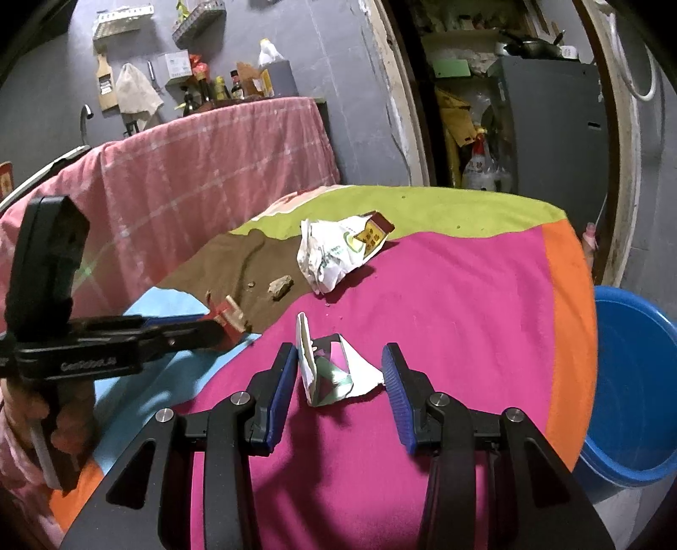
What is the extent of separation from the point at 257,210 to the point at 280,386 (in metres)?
0.486

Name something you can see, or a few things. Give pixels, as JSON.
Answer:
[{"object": "blue plastic tub", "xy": [631, 381]}]

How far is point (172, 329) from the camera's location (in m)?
0.135

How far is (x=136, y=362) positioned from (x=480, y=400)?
0.546 feet

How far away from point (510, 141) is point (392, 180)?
25.19 inches

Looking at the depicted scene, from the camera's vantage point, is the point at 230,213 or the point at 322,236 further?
the point at 230,213

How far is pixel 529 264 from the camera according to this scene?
5.46 inches

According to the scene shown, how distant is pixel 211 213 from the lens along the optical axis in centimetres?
42.8

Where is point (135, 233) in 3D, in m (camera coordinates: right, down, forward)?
(-0.304, -0.073, 0.303)

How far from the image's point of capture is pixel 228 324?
16.7cm

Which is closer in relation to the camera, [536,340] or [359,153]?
[536,340]

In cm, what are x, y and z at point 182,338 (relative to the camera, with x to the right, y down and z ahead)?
(-9.5, 3.5, 13.7)

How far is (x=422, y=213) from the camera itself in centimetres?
26.3

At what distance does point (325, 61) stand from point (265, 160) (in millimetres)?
427

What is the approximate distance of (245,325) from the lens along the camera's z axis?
18.0 centimetres

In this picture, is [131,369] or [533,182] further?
[533,182]

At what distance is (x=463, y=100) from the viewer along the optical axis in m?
1.232

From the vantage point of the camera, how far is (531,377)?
0.294 feet
